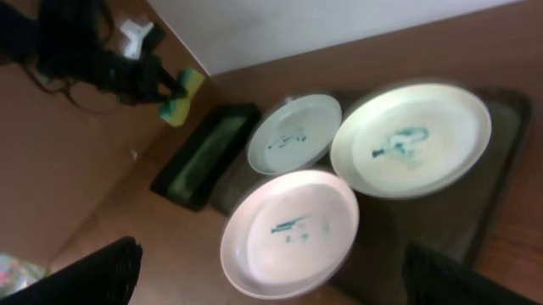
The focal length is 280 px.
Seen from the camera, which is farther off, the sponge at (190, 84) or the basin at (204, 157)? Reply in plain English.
That would be the basin.
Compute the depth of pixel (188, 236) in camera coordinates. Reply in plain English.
That's 46.8 cm.
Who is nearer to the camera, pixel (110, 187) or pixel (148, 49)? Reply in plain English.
Pretty sure it's pixel (148, 49).
